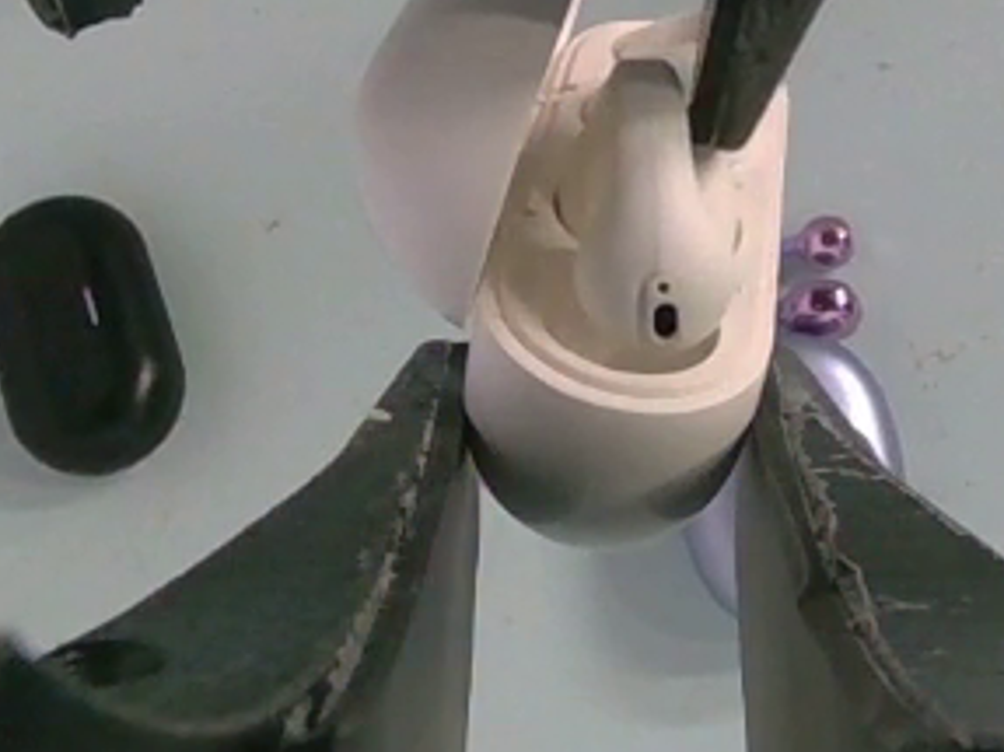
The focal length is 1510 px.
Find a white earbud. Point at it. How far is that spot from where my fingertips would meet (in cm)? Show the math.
Where the fingertips would meet: at (624, 387), depth ≈ 14.9 cm
White earbud: at (659, 250), depth ≈ 11.7 cm
Forward = object depth - fingertip depth = 11.7 - 14.9 = -3.2 cm
Right of the fingertips ≈ 0.3 cm
Down from the fingertips ≈ -1.5 cm
Total distance = sqrt(forward^2 + right^2 + down^2) = sqrt((-3.2)^2 + 0.3^2 + (-1.5)^2) = 3.5 cm
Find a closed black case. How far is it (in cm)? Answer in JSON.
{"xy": [78, 334], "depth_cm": 33.5}
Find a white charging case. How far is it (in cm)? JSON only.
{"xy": [589, 445], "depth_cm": 11.6}
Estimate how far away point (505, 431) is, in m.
0.119
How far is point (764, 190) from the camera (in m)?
0.129
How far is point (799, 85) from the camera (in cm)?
37.3
